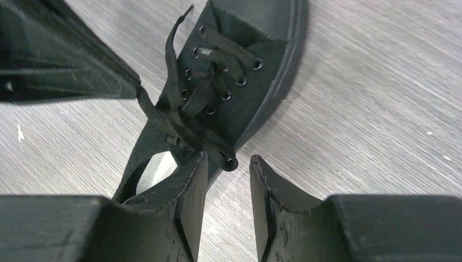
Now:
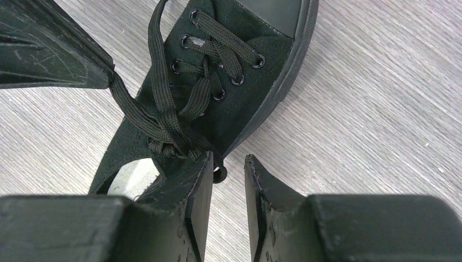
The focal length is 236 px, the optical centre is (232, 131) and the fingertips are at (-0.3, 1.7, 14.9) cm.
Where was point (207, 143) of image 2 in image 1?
[216, 137]
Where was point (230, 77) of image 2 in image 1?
[234, 79]
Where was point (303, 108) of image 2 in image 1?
[305, 105]
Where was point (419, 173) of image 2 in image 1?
[424, 161]
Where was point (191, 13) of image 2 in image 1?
[199, 29]
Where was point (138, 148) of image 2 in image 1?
[159, 143]
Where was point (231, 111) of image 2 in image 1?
[237, 108]
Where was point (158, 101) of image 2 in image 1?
[172, 102]
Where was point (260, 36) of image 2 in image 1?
[257, 42]
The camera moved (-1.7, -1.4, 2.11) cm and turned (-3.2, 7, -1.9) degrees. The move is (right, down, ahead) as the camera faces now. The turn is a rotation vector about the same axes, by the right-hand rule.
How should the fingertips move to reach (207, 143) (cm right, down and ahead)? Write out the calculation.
In image 1: (216, 137)
Lens distortion: small
Corrected for the turn = (216, 137) rotated by (3.2, -7, 1.9) degrees = (187, 123)
Shift in x = 187 - 207 = -20 px
Pixels from centre = 187 - 232 = -45 px
Depth = (focal length · move right - pixels from centre · move ahead) / shift = (236 · (-1.7) - (-45) · 2.11) / (-20) = (-401.2 - (-94.95)) / (-20) = -306.25 / (-20) = 15.3 cm
Right of the camera = (x - centre x) · depth / focal length = (207 - 232) · 15.3 / 236 = -1.6 cm
Down from the camera = (y - centre y) · depth / focal length = (143 - 131) · 15.3 / 236 = 0.8 cm
Offset = (right, down, depth) - fingertips = (-1.6, 0.8, 15.3) - (-0.3, 1.7, 14.9) = (-1.3, -0.9, 0.4) cm
Between the fingers? maybe
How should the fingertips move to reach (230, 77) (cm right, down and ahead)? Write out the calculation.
In image 1: (234, 79)
Lens distortion: small
Corrected for the turn = (234, 79) rotated by (3.2, -7, 1.9) degrees = (207, 64)
Shift in x = 207 - 230 = -23 px
Pixels from centre = 207 - 232 = -25 px
Depth = (focal length · move right - pixels from centre · move ahead) / shift = (236 · (-1.7) - (-25) · 2.11) / (-23) = (-401.2 - (-52.75)) / (-23) = -348.45 / (-23) = 15.2 cm
Right of the camera = (x - centre x) · depth / focal length = (230 - 232) · 15.2 / 236 = -0.1 cm
Down from the camera = (y - centre y) · depth / focal length = (77 - 131) · 15.2 / 236 = -3.5 cm
Offset = (right, down, depth) - fingertips = (-0.1, -3.5, 15.2) - (-0.3, 1.7, 14.9) = (0.2, -5.2, 0.3) cm
Between the fingers? no
